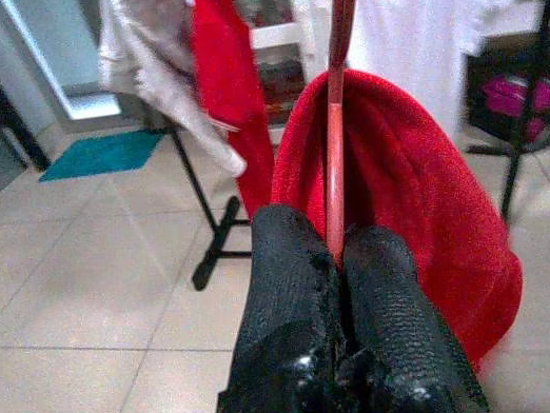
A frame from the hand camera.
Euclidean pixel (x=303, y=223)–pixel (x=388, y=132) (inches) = 1.8
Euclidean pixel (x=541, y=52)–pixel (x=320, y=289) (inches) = 35.5
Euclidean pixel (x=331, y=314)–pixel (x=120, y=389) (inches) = 43.2
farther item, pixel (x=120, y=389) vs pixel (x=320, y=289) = pixel (x=120, y=389)
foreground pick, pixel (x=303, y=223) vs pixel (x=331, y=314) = pixel (x=331, y=314)
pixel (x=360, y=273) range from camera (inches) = 2.9
